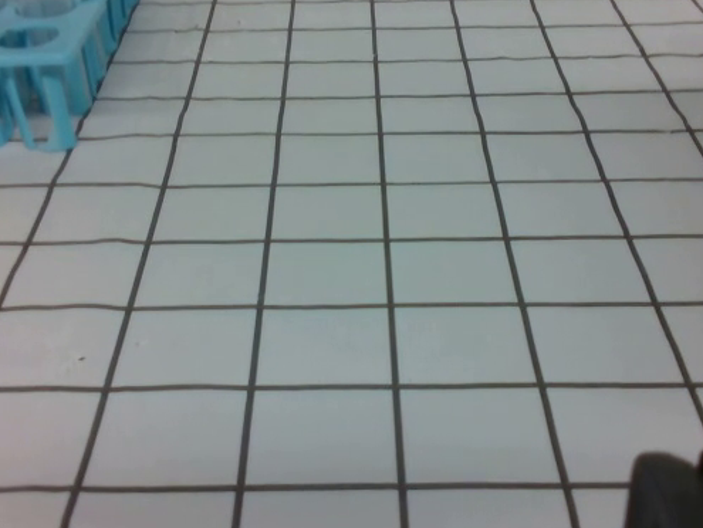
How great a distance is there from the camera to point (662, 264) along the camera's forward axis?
1.115 ft

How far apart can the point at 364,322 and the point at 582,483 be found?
0.09 m

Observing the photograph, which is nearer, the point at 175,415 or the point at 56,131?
the point at 175,415

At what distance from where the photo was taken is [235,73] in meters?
0.45

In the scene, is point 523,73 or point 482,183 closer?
point 482,183

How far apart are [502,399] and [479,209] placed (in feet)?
0.35

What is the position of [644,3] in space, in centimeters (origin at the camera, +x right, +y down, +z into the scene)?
(17.6, -15.7, 52.7)

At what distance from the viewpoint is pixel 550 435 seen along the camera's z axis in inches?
10.78

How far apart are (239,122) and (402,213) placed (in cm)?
10.3

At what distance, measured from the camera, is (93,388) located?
0.930ft

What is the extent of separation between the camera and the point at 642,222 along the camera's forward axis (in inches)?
14.17

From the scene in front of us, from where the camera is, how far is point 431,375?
0.29m

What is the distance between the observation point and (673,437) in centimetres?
27.4

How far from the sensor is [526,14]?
513mm

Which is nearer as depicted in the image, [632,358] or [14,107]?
[632,358]

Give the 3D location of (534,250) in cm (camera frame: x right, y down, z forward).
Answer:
(7.3, -0.5, 34.4)

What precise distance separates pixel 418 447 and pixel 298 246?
4.24 inches
